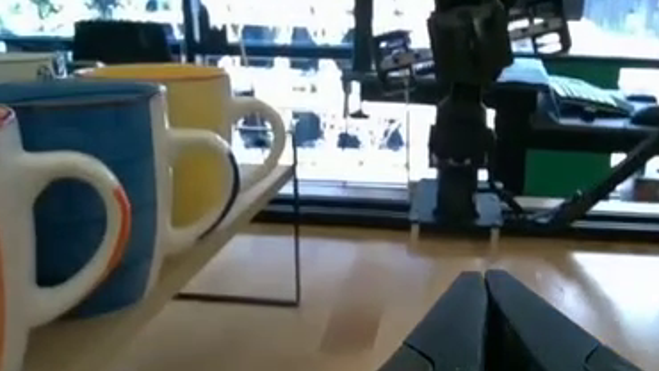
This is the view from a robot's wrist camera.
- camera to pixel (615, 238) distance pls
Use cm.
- 73 centimeters
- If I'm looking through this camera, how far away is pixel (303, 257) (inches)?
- 28 inches
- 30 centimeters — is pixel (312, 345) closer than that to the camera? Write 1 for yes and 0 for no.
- 0
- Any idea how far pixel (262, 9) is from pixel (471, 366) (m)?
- 3.40 meters
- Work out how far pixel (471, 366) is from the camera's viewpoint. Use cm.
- 7 centimeters
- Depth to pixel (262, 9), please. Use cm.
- 330 centimeters
